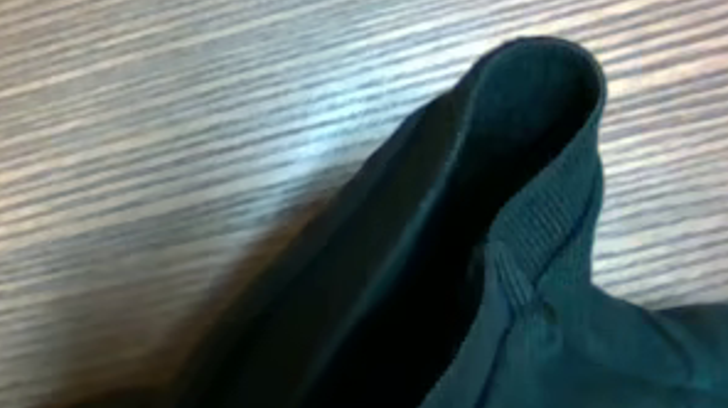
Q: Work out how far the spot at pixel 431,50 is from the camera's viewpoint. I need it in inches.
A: 9.3 inches.
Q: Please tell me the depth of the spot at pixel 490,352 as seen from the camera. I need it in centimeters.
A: 22.9 centimeters.
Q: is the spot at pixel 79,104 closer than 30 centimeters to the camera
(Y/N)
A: Y.
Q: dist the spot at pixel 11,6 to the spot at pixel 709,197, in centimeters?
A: 20.4 centimeters.
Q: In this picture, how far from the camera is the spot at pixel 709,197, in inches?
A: 9.6 inches.
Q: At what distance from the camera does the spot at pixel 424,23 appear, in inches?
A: 9.3 inches.
